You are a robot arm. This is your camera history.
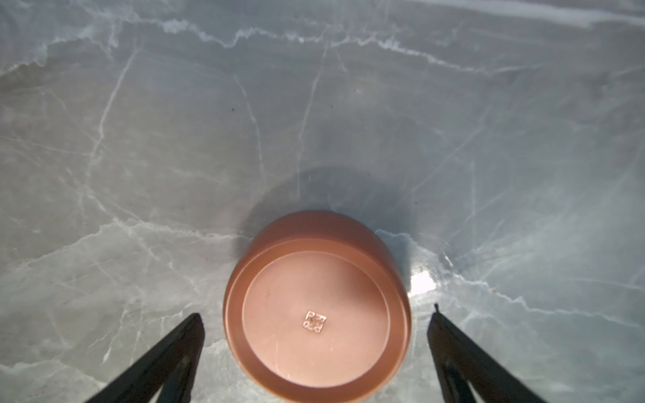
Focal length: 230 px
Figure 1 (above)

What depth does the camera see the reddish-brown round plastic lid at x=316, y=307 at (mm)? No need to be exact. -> 97 millimeters.
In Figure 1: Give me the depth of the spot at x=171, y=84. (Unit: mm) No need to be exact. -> 101 millimeters.
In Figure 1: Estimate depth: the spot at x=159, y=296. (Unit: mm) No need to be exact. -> 123 millimeters.
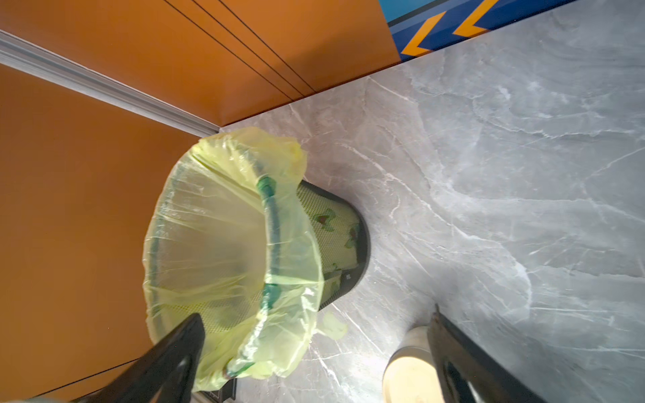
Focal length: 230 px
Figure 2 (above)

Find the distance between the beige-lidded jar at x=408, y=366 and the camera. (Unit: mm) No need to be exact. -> 253 millimeters.
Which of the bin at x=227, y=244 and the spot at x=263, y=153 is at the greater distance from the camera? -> The bin at x=227, y=244.
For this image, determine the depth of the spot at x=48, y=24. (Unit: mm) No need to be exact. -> 406 millimeters.
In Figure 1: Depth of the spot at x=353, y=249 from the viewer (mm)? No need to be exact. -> 88 millimeters.
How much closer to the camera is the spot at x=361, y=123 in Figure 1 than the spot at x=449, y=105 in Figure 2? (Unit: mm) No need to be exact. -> 271 millimeters.
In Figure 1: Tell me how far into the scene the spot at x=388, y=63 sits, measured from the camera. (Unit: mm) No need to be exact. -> 92 millimeters.
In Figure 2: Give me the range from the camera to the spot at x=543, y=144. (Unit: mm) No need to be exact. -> 298 millimeters.
